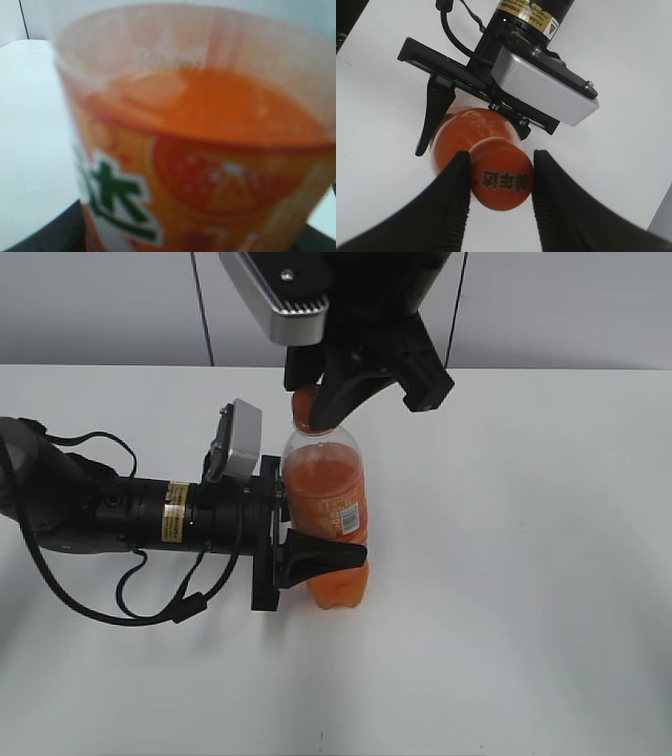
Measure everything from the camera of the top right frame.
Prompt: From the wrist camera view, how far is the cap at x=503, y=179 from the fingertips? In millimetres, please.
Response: About 12 millimetres.

